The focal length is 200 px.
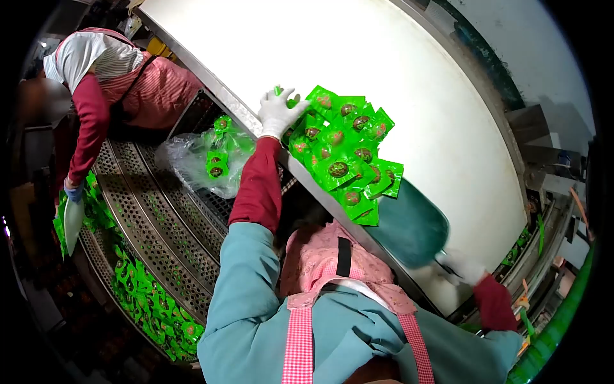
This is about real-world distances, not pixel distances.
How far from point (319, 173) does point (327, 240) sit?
0.248 metres

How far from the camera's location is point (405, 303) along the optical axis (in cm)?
22.9

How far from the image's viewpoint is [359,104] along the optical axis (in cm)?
48.4

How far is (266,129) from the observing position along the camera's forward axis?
0.442m

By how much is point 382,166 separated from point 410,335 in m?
0.433

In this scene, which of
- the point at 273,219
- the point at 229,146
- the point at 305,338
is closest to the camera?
the point at 305,338

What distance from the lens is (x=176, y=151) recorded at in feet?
2.027

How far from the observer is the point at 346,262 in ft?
1.345

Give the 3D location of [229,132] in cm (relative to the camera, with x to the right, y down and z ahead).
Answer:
(-29.1, -21.3, 72.8)

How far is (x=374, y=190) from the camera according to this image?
1.677ft

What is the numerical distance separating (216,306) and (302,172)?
1.202ft

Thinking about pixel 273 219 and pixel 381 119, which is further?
pixel 381 119

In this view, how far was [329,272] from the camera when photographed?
405 mm

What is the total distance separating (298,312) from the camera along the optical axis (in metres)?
0.223

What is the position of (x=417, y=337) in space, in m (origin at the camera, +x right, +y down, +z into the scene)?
(0.139, 0.183, 0.152)

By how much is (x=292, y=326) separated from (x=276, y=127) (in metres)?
0.392

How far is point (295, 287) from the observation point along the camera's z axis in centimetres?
41.9

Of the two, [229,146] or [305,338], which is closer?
[305,338]

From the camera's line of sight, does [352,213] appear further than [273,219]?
Yes

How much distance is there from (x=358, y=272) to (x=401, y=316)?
193 mm

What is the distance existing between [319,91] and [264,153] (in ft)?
0.767

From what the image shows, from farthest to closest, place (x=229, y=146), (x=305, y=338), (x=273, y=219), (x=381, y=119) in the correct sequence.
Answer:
1. (x=229, y=146)
2. (x=381, y=119)
3. (x=273, y=219)
4. (x=305, y=338)

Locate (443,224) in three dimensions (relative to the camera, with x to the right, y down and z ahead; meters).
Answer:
(0.355, 0.096, 0.392)
